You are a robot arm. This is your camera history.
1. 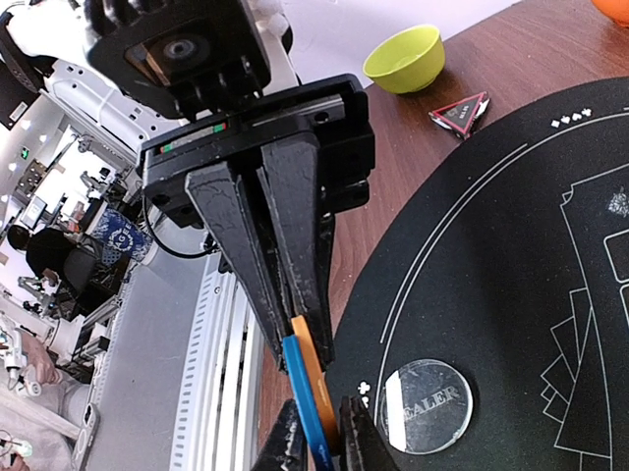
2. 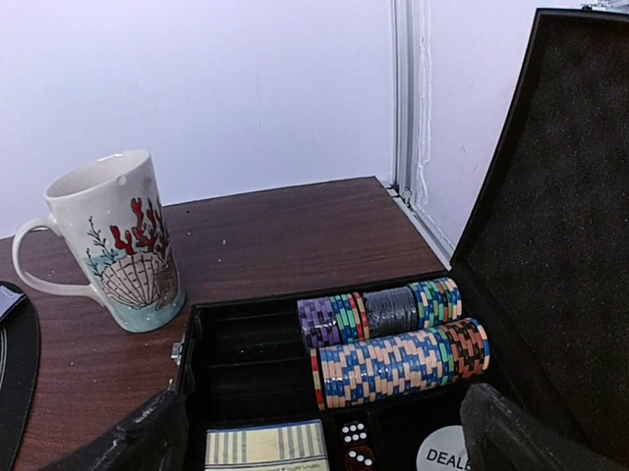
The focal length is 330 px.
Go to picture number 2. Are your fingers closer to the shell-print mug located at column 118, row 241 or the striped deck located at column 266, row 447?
The striped deck.
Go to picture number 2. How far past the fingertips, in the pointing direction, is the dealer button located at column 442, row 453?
0.027 meters.
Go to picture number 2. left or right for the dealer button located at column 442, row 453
Right.
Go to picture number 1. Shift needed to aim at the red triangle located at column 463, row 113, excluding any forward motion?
Right 0.142 meters, then up 0.079 meters.
